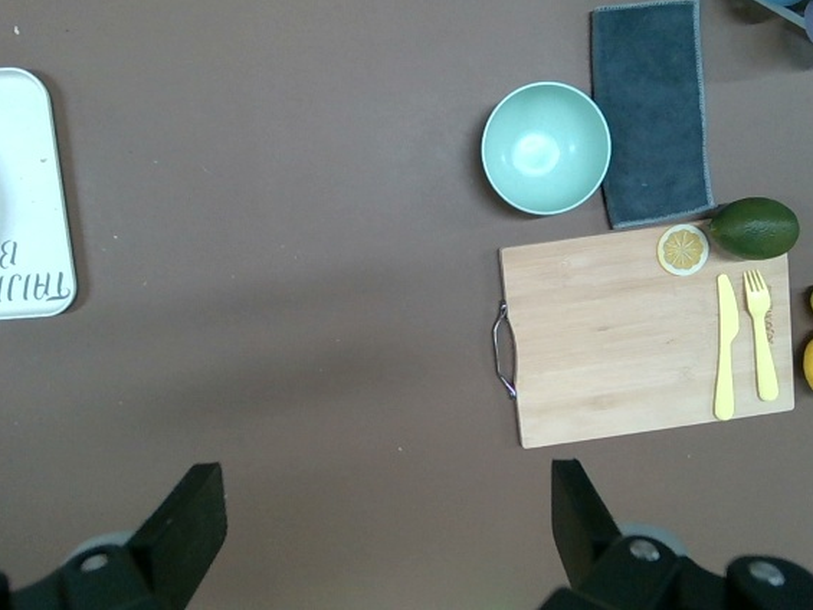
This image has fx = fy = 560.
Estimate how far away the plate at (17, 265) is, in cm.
59.4
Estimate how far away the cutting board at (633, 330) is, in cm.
65.0
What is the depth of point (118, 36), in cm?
58.0
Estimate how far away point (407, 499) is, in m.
0.65
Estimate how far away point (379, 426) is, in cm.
64.2
